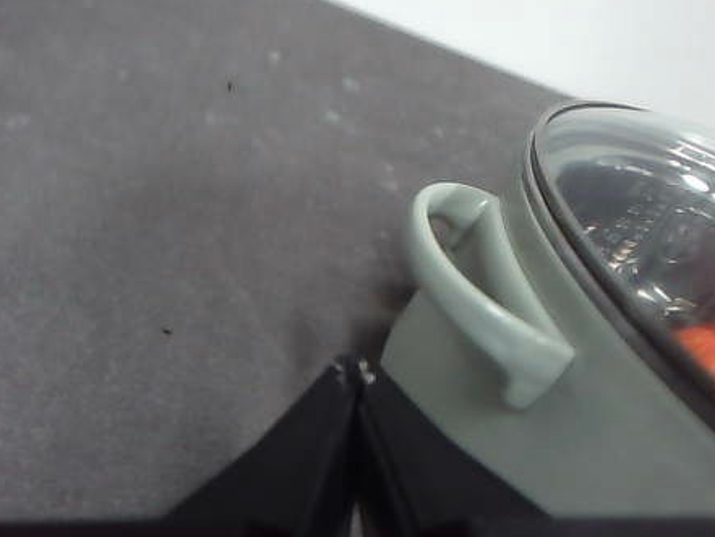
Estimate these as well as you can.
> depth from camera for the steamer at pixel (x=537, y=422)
Close to 20.2 cm.
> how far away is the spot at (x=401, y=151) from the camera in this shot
Roughly 52.3 cm from the viewpoint.
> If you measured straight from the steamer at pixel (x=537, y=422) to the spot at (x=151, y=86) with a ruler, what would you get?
It comes to 34.3 cm.
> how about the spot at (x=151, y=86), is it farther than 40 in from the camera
No
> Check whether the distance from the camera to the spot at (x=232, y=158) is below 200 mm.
No
